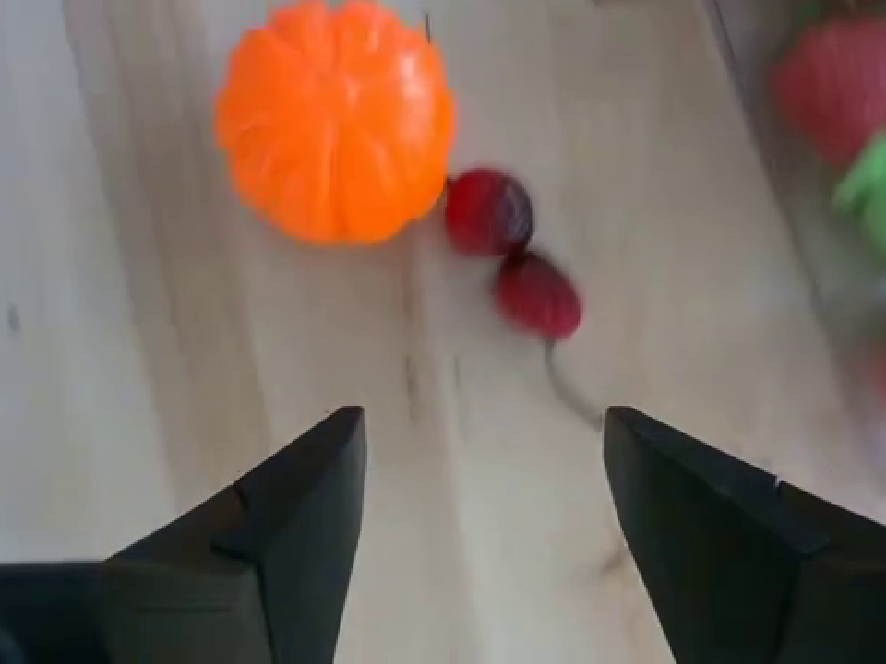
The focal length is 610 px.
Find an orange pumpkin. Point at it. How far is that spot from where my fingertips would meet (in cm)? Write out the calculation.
Where the fingertips would meet: pixel (502, 433), depth ≈ 10.9 cm
Orange pumpkin: pixel (333, 102), depth ≈ 11.7 cm
Ahead = object depth − fingertip depth = 11.7 − 10.9 = 0.8 cm
Right of the fingertips ≈ -3.2 cm
Down from the fingertips ≈ -6.3 cm
Total distance = √(ahead² + right² + down²) = √(0.8² + (-3.2)² + (-6.3)²) = 7.1 cm
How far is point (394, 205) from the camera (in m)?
0.13
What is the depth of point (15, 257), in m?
0.14
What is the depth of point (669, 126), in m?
0.17
